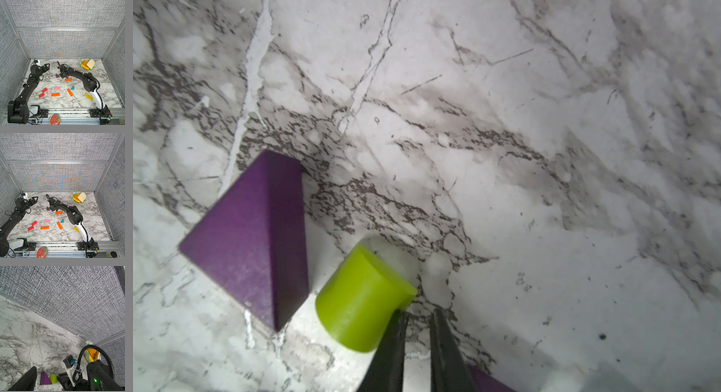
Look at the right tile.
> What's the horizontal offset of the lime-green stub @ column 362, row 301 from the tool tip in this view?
0.9 in to the left
